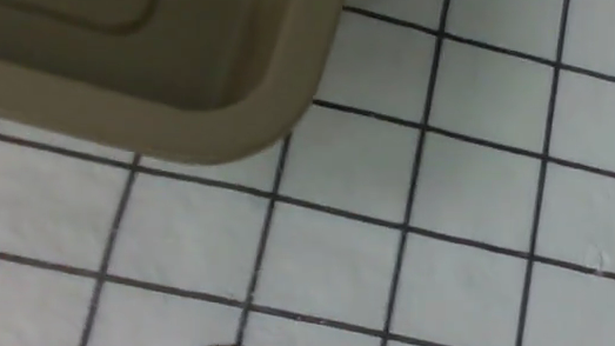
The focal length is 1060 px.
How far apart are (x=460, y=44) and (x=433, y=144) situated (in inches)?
1.76

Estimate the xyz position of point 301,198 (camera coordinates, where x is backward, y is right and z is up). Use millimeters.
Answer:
(-391, -2, -9)

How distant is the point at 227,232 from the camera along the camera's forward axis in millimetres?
385

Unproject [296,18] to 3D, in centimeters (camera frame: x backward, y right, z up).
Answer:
(-31.6, -0.3, 4.5)

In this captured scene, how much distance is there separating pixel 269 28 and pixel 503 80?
99mm

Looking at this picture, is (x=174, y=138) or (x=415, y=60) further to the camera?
(x=415, y=60)

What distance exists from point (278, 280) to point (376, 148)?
2.44 inches

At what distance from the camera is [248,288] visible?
379 millimetres

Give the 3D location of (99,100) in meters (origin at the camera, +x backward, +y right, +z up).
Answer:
(-0.299, -0.055, 0.020)

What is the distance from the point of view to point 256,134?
305 millimetres

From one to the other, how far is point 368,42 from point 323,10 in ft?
0.32

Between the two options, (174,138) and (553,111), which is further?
(553,111)

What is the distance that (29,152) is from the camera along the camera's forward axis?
1.262ft

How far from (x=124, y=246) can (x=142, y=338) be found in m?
0.03

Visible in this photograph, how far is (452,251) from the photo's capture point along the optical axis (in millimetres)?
392

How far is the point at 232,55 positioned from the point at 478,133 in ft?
0.32

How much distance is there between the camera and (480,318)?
38.5 cm

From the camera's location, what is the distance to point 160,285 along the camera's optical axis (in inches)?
14.81

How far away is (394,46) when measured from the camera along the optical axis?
41.5 centimetres

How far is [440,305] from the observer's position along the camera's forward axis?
38.5cm
